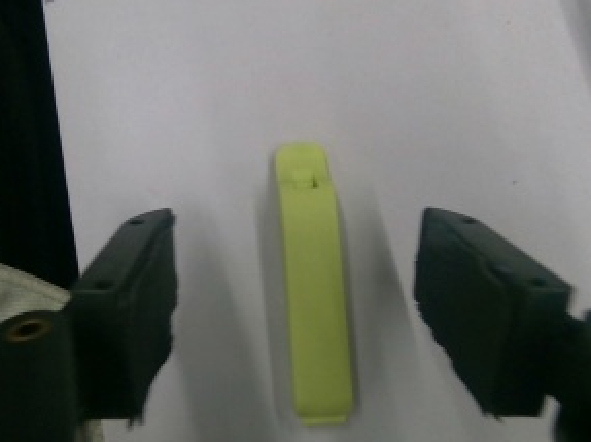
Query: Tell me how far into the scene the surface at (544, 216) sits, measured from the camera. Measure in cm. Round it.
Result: 12cm
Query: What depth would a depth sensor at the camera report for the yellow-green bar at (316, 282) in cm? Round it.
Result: 11cm
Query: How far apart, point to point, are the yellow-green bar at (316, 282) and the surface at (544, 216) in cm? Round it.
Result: 6cm
